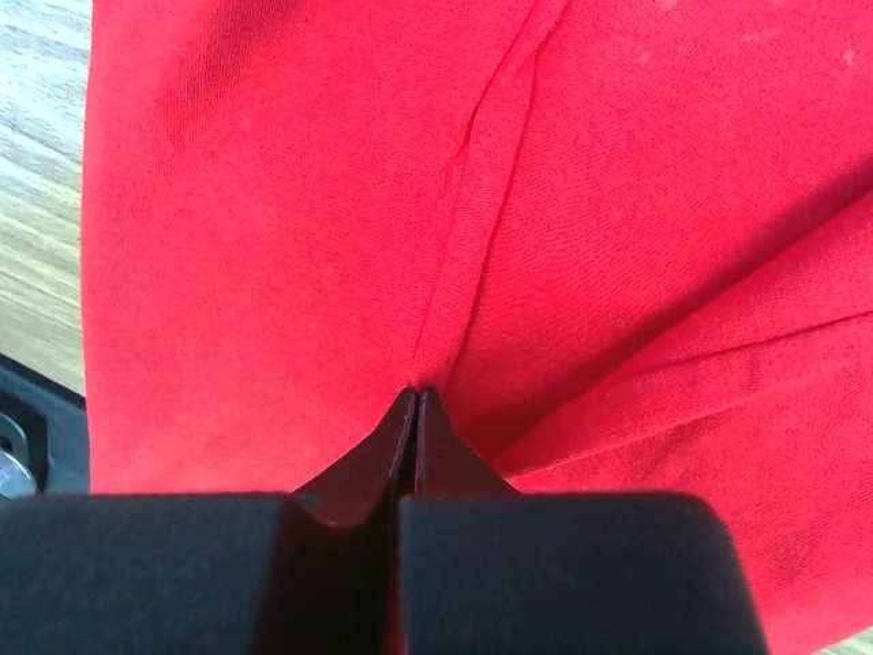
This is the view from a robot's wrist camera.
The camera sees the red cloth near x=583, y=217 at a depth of 4 in.
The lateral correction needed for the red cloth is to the right.
